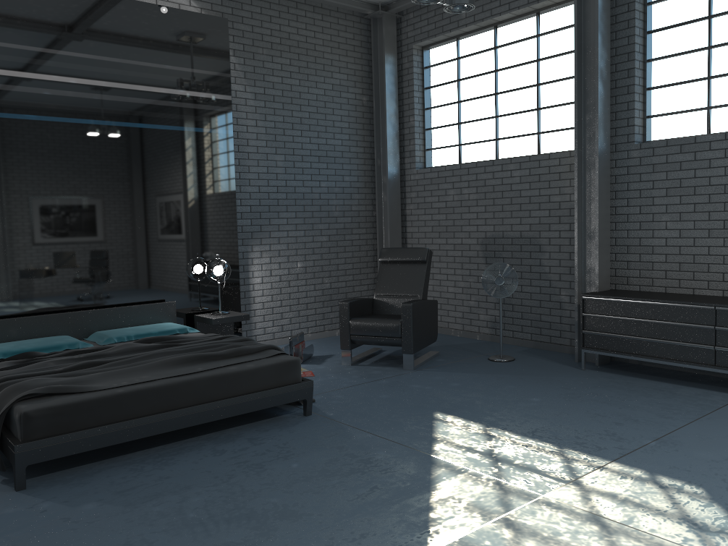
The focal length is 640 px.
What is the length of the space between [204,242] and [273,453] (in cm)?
320

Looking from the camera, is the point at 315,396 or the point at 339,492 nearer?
the point at 339,492

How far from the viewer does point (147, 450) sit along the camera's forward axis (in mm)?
3963

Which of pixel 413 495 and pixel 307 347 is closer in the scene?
pixel 413 495

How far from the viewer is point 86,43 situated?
573 cm

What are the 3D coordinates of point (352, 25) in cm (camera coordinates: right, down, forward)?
(-14, -301, 782)

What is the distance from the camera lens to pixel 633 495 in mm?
3129

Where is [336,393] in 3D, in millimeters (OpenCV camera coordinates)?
(-225, 973, 5166)

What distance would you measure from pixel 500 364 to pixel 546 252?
133 cm

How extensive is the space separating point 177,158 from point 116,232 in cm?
95

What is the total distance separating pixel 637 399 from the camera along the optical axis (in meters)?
4.76

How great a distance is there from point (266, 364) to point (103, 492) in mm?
1361

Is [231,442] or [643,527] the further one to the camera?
[231,442]

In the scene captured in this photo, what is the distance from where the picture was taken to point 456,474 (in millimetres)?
3451

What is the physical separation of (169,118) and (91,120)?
74 centimetres

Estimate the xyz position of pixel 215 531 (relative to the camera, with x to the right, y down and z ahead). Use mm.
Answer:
(-669, 1165, 2884)

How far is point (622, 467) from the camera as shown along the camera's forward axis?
3.48 meters

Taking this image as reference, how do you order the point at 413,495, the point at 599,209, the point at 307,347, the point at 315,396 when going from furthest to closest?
the point at 307,347 > the point at 599,209 > the point at 315,396 > the point at 413,495

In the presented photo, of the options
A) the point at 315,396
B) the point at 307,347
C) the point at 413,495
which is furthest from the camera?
the point at 307,347

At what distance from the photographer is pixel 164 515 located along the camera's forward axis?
10.1 ft

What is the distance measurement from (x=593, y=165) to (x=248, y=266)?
3.68m

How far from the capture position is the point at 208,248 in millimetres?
6564

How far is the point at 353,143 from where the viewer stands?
7902 millimetres
